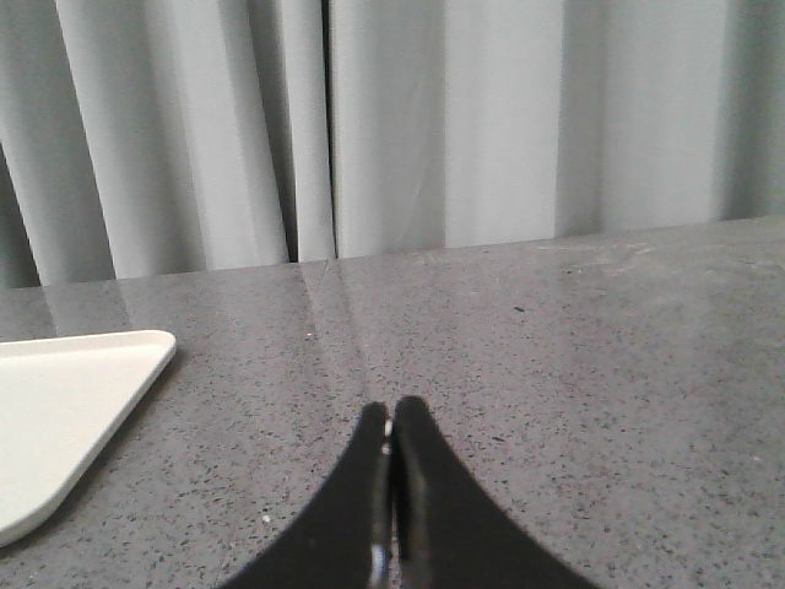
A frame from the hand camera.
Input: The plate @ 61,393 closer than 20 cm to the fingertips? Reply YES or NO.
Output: NO
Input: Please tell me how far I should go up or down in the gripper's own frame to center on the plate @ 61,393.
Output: down by 13.7 cm
